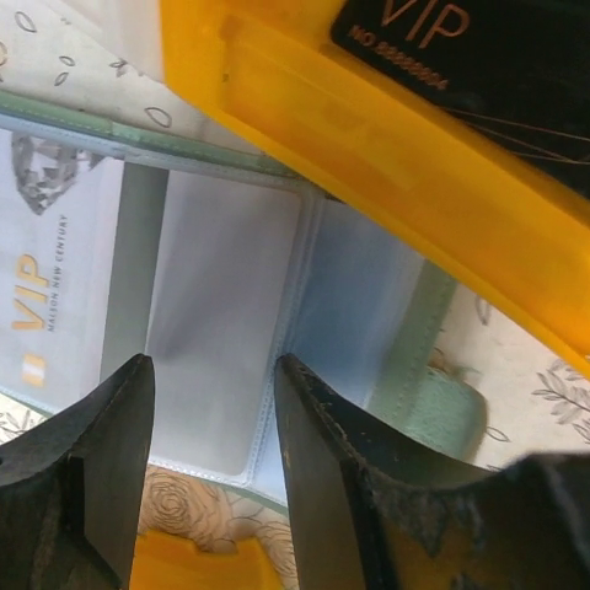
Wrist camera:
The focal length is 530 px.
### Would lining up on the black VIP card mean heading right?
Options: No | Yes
Yes

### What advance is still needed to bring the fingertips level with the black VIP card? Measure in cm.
2.4 cm

